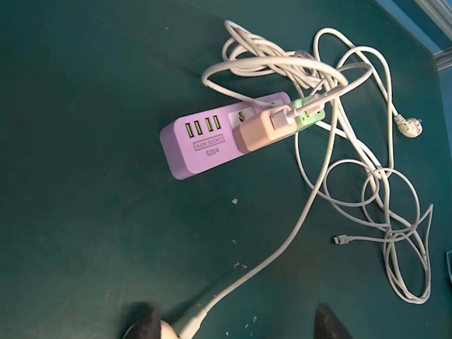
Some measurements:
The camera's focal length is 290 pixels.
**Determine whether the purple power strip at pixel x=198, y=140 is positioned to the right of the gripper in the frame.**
no

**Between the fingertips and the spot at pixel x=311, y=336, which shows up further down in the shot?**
The spot at pixel x=311, y=336 is further down in the shot.

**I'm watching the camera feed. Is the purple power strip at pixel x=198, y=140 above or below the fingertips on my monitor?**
In the picture, the purple power strip at pixel x=198, y=140 is above the fingertips.

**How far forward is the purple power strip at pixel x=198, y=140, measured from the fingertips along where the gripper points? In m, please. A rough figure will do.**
About 0.17 metres, forward only.

